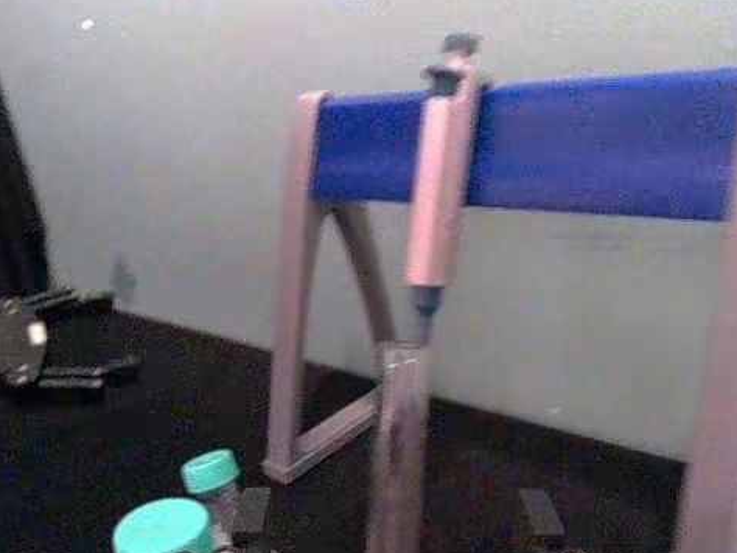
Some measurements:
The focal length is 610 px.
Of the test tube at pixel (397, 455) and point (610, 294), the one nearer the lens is the test tube at pixel (397, 455).
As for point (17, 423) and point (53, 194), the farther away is point (53, 194).
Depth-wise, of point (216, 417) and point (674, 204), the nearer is point (674, 204).
